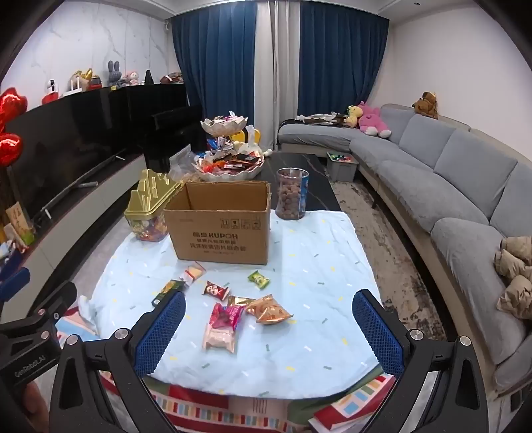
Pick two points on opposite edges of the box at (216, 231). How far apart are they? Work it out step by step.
True size ≈ 20.7 cm
Edges: (215, 262), (218, 182)
Size in the image = √((218 − 215)² + (262 − 182)²) = 80 px
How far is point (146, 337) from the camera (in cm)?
6.3
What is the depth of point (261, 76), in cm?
211.2
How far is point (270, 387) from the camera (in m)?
0.259
